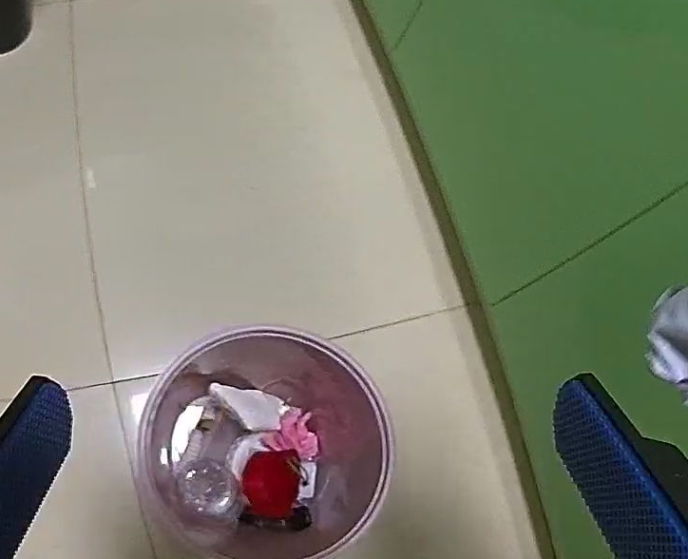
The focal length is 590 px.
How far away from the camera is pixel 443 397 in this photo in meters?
0.731

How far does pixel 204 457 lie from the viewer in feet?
1.930

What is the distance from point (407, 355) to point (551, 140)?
1.066 feet

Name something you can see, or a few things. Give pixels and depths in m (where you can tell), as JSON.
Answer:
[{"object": "tile floor", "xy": [214, 149], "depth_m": 0.752}, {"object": "clear bottle", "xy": [209, 491]}, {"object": "small pink bin", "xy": [266, 449], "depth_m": 0.597}]

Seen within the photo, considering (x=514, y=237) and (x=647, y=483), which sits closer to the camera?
(x=647, y=483)

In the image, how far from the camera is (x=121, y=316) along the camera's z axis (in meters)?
0.651

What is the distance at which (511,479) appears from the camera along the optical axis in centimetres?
71.9

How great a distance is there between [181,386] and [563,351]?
0.393 m

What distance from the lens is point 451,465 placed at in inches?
27.71

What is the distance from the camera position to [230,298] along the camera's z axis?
69.7cm

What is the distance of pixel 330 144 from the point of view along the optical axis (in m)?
0.806

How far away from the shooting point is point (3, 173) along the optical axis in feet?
2.150

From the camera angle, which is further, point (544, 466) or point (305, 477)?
point (544, 466)

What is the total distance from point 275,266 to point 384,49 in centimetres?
37.9

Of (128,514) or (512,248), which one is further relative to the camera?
(512,248)

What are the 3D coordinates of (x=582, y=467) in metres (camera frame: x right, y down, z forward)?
(0.045, 0.036, 0.101)

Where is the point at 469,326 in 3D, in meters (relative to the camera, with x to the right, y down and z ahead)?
(0.169, 0.065, 0.776)

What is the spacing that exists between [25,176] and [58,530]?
43.8cm
